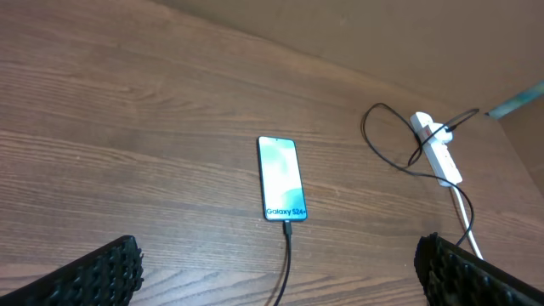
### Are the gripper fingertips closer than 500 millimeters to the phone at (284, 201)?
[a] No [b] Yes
b

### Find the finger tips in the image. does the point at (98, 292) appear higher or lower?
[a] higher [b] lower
b

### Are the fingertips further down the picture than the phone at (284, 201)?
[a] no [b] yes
b

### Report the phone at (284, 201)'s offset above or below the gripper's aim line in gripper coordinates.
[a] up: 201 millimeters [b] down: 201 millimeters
b

